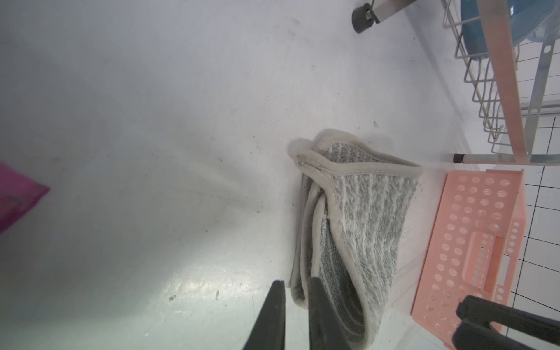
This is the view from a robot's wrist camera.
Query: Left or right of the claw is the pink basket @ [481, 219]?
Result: right
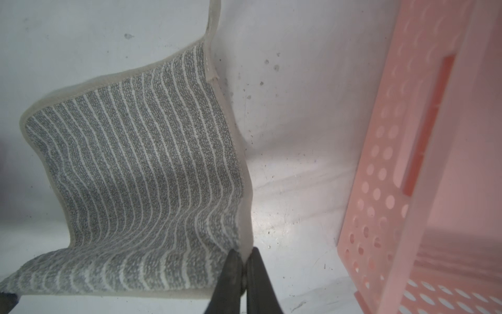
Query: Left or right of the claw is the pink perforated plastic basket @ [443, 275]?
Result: right
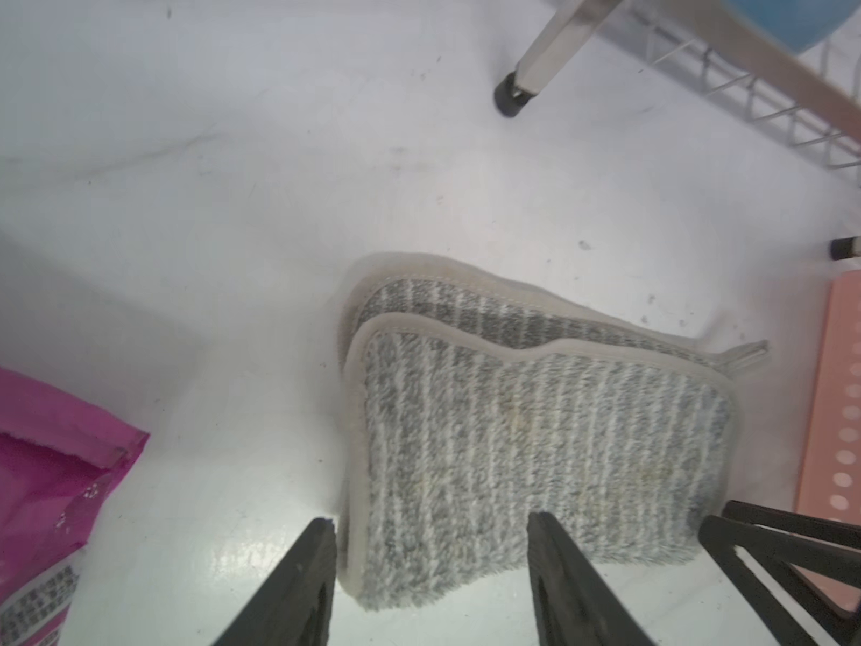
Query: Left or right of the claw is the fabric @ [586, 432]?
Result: right
